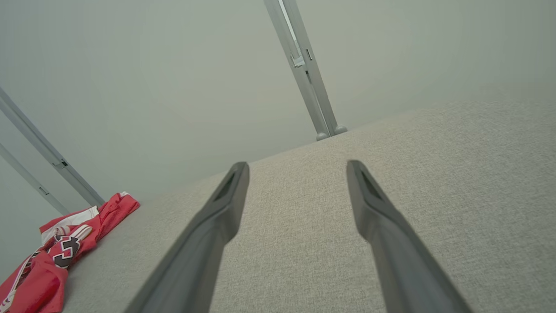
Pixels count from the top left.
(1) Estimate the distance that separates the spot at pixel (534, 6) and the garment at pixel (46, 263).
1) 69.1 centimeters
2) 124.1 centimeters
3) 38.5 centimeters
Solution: 2
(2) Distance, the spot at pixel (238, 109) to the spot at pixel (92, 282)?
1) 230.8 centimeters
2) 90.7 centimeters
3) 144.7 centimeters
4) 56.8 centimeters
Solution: 4
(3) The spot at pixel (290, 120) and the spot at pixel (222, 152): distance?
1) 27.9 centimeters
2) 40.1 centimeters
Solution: 1
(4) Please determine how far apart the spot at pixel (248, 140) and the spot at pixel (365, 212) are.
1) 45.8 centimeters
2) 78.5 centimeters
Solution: 2
